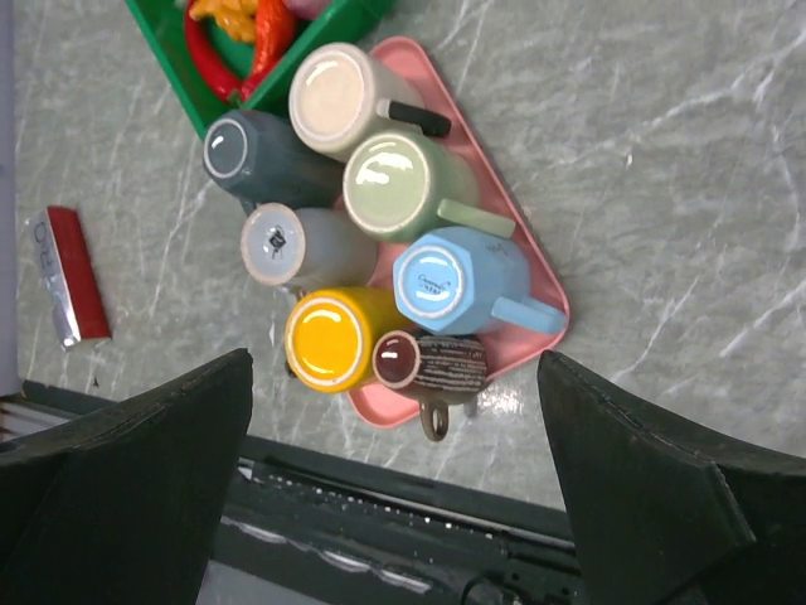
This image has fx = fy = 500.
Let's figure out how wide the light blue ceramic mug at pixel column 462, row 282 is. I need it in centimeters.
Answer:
6.8 centimeters
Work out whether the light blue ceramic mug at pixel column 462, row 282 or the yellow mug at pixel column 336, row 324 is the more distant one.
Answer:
the yellow mug
